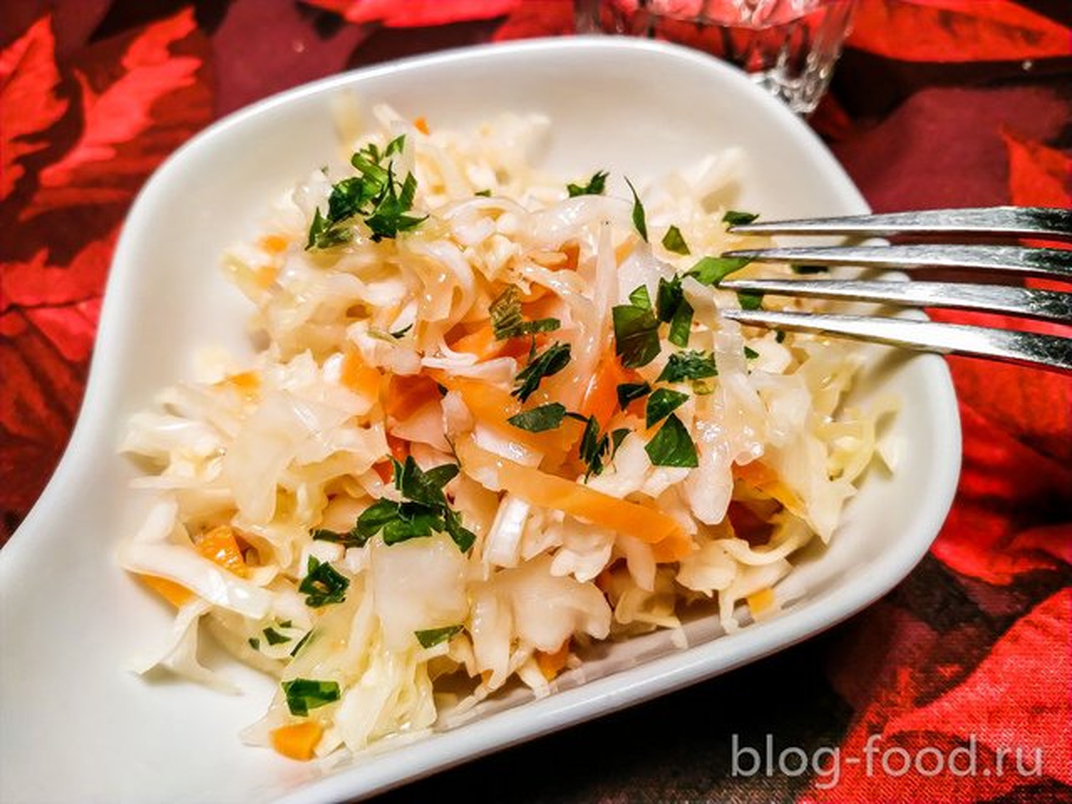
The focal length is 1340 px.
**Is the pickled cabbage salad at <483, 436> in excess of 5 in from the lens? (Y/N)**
Y

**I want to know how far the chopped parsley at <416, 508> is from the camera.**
24.0 cm

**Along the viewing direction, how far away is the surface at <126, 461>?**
25.7 cm

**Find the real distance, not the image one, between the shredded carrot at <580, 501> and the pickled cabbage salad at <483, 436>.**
2.2 cm

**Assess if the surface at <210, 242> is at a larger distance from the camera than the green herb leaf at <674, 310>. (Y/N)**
Y

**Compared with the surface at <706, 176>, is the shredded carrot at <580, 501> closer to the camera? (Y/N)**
Y

